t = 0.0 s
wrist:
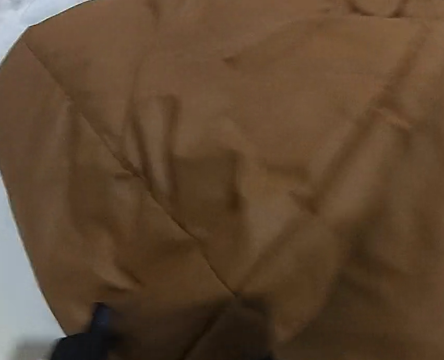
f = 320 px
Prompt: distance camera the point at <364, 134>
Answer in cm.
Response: 13.8 cm

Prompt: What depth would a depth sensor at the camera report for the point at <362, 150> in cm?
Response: 13.4 cm

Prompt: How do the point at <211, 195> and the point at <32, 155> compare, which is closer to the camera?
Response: the point at <211, 195>

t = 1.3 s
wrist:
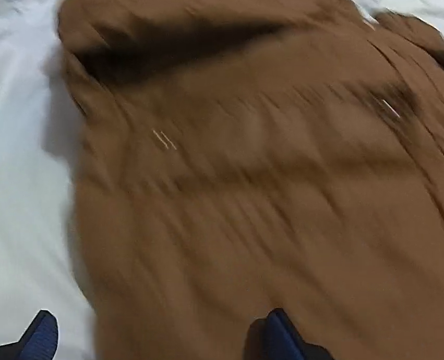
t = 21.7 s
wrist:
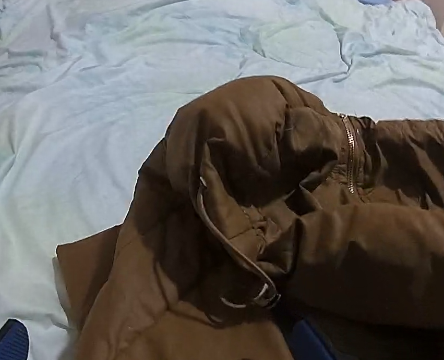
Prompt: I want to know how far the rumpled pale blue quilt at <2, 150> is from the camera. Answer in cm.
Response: 40.7 cm

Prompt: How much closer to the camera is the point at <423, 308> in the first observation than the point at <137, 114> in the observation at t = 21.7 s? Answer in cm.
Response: 42.8 cm

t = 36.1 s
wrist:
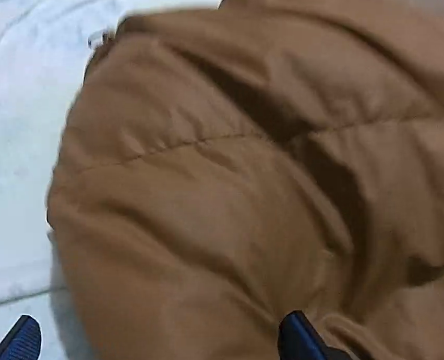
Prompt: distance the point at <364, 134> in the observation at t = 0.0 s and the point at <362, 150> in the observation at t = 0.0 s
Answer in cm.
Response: 0.9 cm

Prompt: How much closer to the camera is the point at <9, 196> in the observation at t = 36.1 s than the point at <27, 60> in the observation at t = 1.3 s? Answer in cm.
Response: 5.7 cm

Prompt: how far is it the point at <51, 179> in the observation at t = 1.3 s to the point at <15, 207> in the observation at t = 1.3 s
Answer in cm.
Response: 2.9 cm

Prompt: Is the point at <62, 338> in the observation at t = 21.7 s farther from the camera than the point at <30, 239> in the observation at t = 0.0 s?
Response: yes

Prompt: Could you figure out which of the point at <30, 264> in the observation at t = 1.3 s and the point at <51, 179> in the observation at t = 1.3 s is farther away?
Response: the point at <51, 179> in the observation at t = 1.3 s

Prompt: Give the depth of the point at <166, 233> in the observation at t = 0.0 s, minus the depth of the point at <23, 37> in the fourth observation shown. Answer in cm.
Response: -27.5 cm

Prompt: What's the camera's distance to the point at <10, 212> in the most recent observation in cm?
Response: 20.4 cm

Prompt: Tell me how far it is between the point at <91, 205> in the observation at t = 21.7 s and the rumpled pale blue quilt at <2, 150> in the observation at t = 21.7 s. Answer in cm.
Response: 19.5 cm

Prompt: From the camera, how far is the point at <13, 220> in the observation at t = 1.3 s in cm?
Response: 16.4 cm

